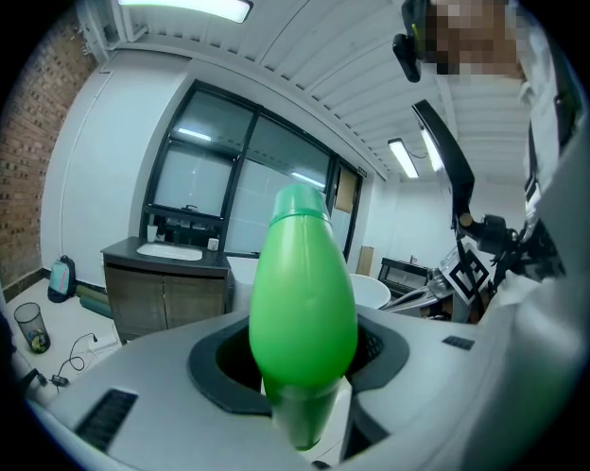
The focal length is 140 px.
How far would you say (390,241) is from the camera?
2.95 metres

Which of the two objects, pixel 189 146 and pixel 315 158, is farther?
pixel 315 158

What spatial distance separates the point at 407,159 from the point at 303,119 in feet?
5.34

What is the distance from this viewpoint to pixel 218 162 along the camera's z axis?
145.8 cm

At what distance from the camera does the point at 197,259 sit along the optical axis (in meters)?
0.81

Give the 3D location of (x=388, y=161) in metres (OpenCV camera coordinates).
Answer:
(2.003, -1.587, 2.530)

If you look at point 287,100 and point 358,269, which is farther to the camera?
point 358,269

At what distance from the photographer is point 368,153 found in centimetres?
232.1

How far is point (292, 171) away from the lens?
2.06 m

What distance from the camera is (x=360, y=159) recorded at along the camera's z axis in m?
2.38

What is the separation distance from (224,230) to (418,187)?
3.86 metres

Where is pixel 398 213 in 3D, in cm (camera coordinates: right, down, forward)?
(238.4, -49.4, 283.6)

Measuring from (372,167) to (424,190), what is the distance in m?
1.32

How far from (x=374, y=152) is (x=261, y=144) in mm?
2199

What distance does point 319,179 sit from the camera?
237.5cm

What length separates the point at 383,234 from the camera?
2979 mm

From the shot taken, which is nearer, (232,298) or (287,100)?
(232,298)
